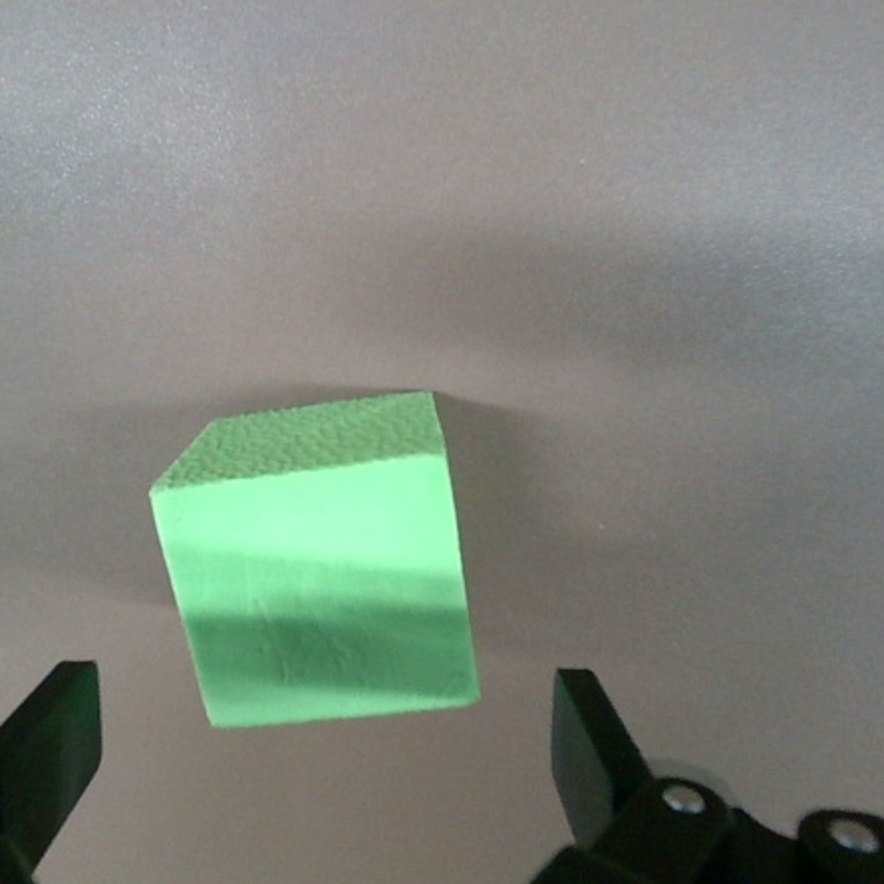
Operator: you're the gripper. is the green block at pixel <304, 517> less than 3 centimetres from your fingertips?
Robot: No.
